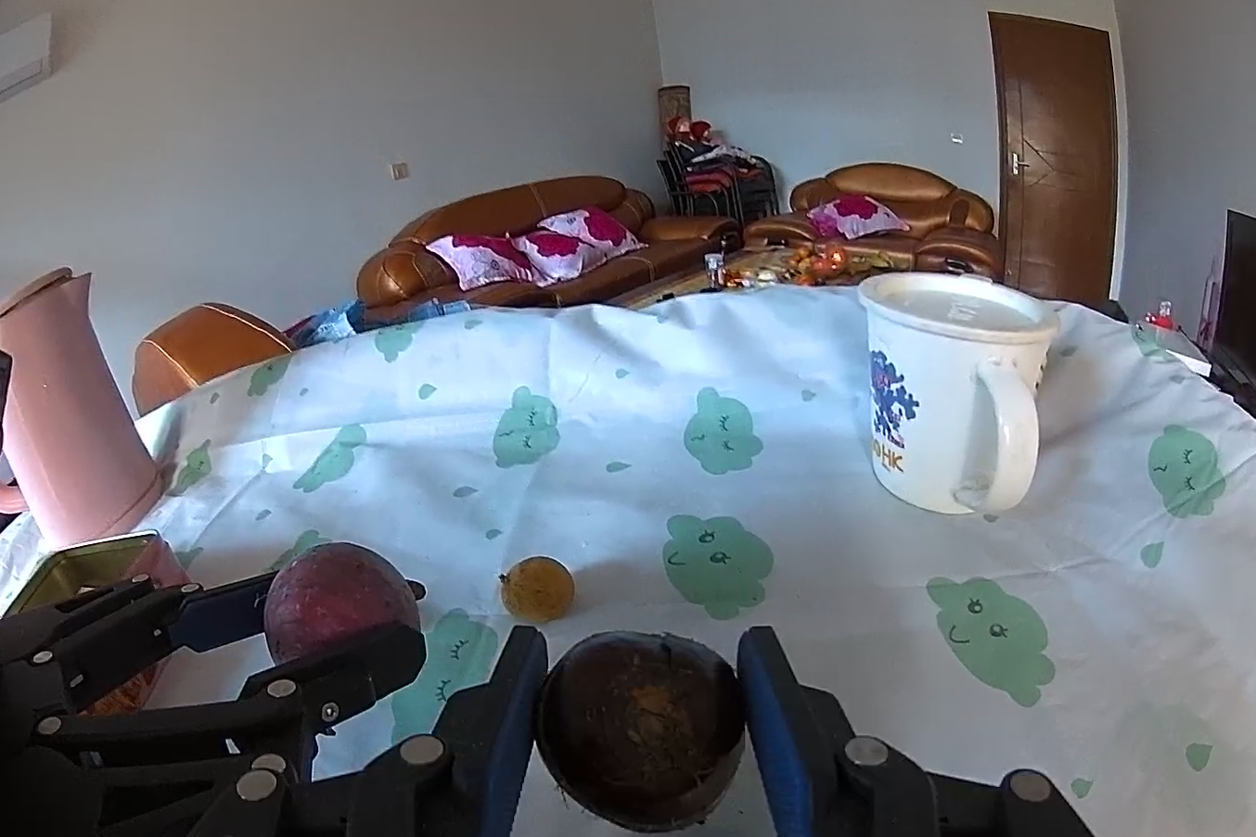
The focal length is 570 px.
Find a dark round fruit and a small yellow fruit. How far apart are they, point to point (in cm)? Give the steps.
Dark round fruit: pixel (639, 716), depth ≈ 9.8 cm
Small yellow fruit: pixel (536, 590), depth ≈ 21.1 cm
Difference in the image plane ≈ 3.9 cm
Depth difference = 21.1 - 9.8 = 11.3 cm
Total distance = √(difference in the image plane² + depth difference²) = √(3.9² + 11.3²) = 12.0 cm
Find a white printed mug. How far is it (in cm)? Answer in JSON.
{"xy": [958, 348], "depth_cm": 19.6}
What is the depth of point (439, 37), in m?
2.254
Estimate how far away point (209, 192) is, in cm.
166.8
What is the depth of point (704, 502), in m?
0.272
